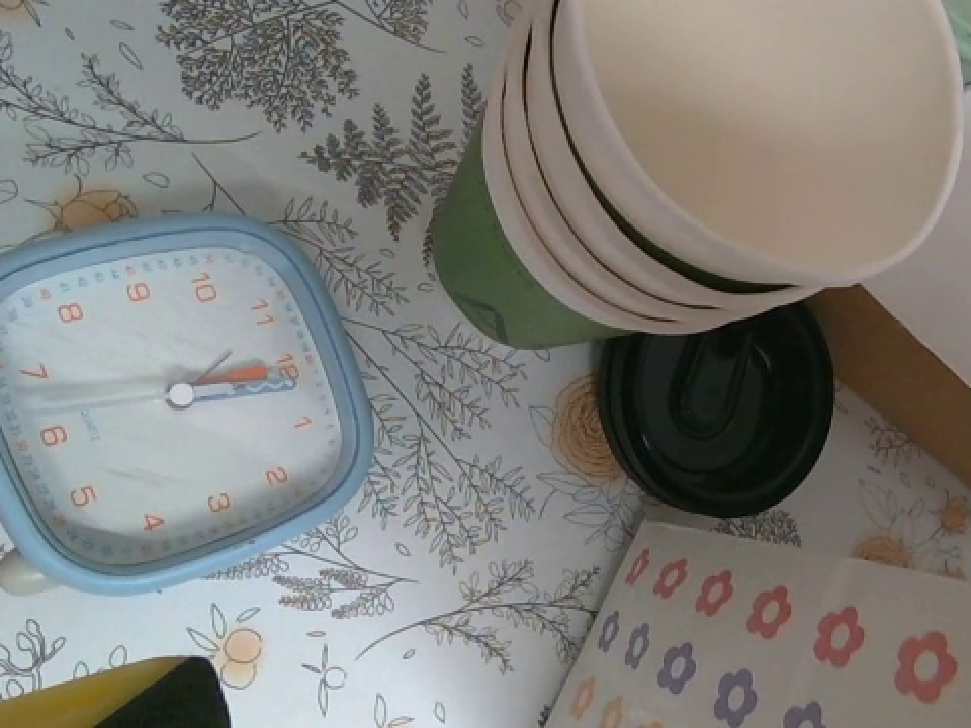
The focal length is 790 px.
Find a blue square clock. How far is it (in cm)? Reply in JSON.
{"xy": [160, 401], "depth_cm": 20.5}
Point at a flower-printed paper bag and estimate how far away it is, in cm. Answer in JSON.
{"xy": [771, 718], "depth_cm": 18.4}
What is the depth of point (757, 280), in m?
0.15
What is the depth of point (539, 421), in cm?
28.4
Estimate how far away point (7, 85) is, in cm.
22.6
